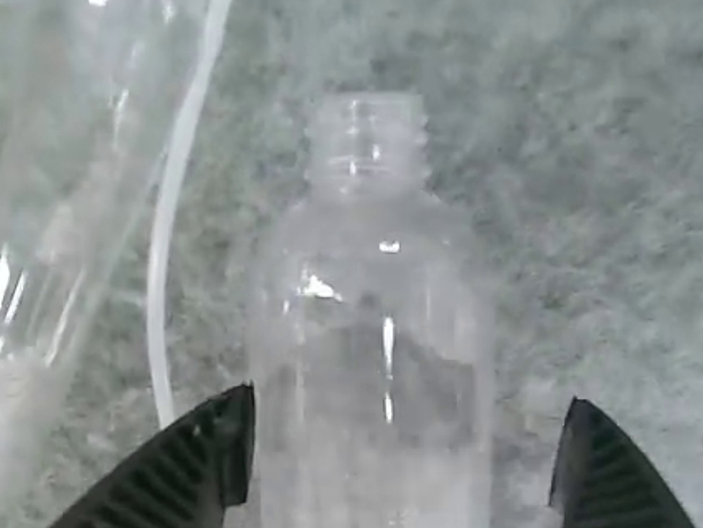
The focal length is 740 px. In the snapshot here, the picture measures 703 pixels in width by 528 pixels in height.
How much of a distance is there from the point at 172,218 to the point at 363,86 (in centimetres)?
4.2

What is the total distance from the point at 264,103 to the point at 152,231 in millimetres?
32

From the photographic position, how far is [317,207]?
0.450 feet

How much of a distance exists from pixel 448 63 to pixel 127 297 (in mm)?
73

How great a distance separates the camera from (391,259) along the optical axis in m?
0.134

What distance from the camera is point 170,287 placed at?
14.2cm

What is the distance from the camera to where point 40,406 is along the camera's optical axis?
14.6 cm

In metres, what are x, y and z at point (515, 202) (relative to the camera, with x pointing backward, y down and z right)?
(-0.142, -0.012, 0.031)

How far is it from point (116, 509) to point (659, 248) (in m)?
0.111

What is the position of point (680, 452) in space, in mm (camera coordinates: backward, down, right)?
(-163, 41, 72)

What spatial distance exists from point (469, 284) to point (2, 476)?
4.02 inches

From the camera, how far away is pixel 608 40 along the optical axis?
0.444 ft

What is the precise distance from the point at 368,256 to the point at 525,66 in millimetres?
44

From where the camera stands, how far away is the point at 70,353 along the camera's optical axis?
0.144 metres

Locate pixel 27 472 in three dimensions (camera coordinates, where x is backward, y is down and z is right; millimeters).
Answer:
(-150, 43, -66)

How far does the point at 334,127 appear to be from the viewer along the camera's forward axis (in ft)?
0.443

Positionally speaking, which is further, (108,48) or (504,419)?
(504,419)

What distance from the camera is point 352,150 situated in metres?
0.136

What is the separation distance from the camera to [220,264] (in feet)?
0.463
